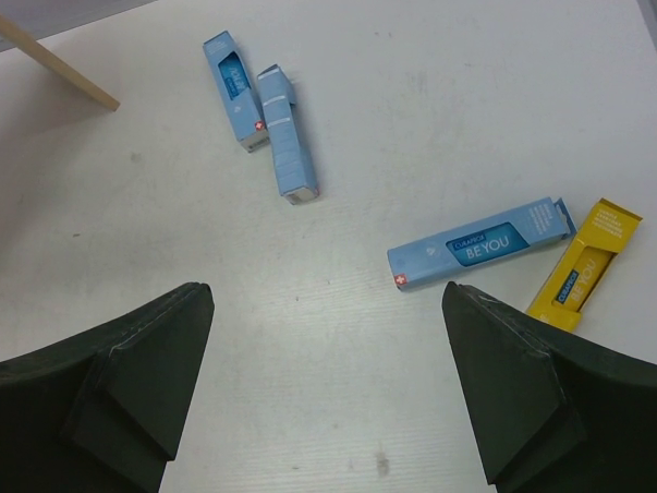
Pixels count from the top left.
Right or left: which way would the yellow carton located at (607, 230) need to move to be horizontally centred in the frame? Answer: Left
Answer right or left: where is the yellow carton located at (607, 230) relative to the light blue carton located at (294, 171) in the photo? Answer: Right
